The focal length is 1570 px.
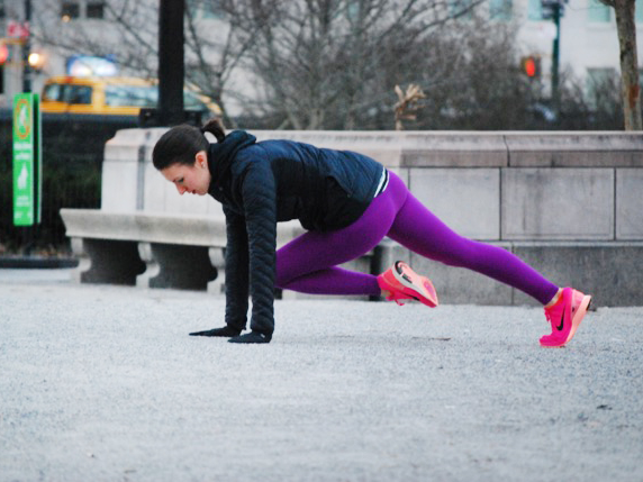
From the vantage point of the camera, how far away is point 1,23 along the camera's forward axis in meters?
50.3

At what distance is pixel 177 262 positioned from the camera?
41.0 ft

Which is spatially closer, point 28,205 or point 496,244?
point 496,244

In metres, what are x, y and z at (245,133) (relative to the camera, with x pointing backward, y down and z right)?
(-6.83, -0.47, -0.33)

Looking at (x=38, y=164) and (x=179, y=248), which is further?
(x=38, y=164)

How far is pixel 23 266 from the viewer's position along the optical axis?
1587cm

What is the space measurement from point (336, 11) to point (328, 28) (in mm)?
210

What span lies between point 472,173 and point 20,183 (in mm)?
6368

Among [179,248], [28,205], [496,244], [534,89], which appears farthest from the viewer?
[534,89]

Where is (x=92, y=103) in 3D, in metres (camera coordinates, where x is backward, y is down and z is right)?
(-30.67, -2.68, -4.47)

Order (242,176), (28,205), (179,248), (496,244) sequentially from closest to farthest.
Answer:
(242,176) < (496,244) < (179,248) < (28,205)

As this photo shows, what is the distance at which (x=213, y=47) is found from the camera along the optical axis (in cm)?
1729

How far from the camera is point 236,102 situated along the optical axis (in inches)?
688

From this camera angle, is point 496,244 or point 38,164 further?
point 38,164

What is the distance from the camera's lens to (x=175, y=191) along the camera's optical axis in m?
12.1

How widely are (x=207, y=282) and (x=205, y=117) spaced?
7827 mm

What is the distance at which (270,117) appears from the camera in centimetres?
1715

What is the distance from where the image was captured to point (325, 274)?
7.31 metres

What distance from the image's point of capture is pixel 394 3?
16194 millimetres

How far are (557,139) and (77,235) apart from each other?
14.4 feet

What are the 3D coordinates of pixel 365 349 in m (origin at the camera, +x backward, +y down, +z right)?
(-7.29, 0.51, 0.21)

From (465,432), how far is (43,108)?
27370 millimetres

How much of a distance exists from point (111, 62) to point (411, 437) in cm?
1230
